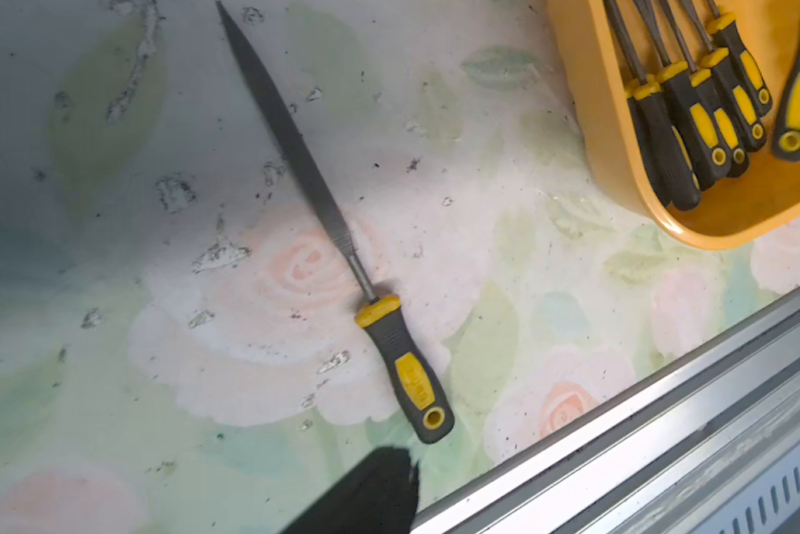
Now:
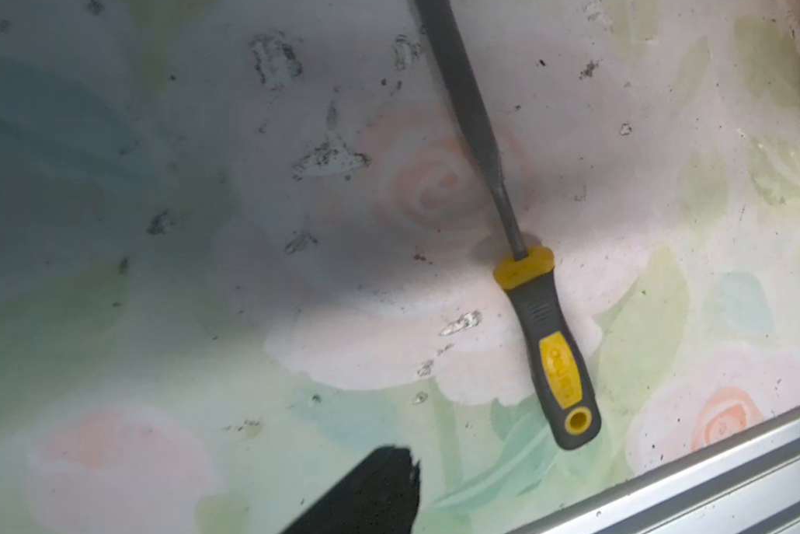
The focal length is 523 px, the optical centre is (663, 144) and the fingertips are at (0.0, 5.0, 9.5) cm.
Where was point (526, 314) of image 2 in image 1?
[382, 343]
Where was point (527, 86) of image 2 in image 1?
[367, 183]
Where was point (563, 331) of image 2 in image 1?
[414, 352]
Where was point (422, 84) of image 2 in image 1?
[287, 192]
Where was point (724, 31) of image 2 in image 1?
[512, 124]
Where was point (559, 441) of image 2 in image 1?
[421, 438]
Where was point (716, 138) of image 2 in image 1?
[520, 198]
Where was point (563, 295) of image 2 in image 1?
[413, 328]
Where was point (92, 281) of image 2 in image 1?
[37, 370]
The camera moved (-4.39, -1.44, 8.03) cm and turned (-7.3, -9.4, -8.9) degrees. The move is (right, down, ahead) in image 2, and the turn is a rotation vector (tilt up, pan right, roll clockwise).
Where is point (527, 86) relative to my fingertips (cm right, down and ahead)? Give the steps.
Same point in image 1: (367, 183)
Lens distortion: small
Corrected for the turn = (367, 183) rotated by (7.3, 9.4, 8.9) degrees = (473, 79)
Shift in x = 473 - 527 = -54 px
Pixels from centre = 473 - 663 = -190 px
Depth = (focal length * move right - pixels from centre * move ahead) / shift = (523 * (-4.39) - (-190) * 8.03) / (-54) = (-2295.97 - (-1525.7)) / (-54) = -770.27 / (-54) = 14.3 cm
Right of the camera = (x - centre x) * depth / focal length = (527 - 663) * 14.3 / 523 = -3.7 cm
Down from the camera = (y - centre y) * depth / focal length = (86 - 144) * 14.3 / 523 = -1.6 cm
Offset = (right, down, depth) - fingertips = (-3.7, -1.6, 14.3) - (0.0, 5.0, 9.5) = (-3.7, -6.6, 4.8) cm
Between the fingers? no
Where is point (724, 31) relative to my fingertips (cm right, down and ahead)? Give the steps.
Same point in image 1: (512, 124)
Lens distortion: small
Corrected for the turn = (512, 124) rotated by (7.3, 9.4, 8.9) degrees = (610, 42)
Shift in x = 610 - 724 = -114 px
Pixels from centre = 610 - 663 = -53 px
Depth = (focal length * move right - pixels from centre * move ahead) / shift = (523 * (-4.39) - (-53) * 8.03) / (-114) = (-2295.97 - (-425.59)) / (-114) = -1870.38 / (-114) = 16.4 cm
Right of the camera: about 1.9 cm
Down from the camera: about -3.3 cm
Offset = (right, down, depth) - fingertips = (1.9, -3.3, 16.4) - (0.0, 5.0, 9.5) = (1.9, -8.3, 6.9) cm
Between the fingers? no
